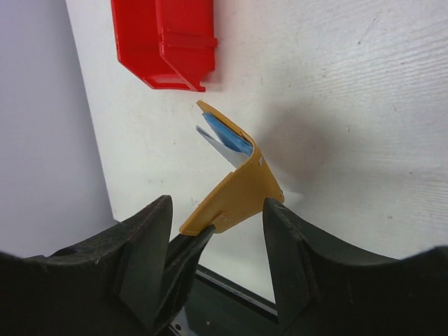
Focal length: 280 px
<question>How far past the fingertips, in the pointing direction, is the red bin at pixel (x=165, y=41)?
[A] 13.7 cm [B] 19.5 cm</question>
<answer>B</answer>
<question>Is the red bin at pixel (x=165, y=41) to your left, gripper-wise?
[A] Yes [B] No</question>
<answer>A</answer>
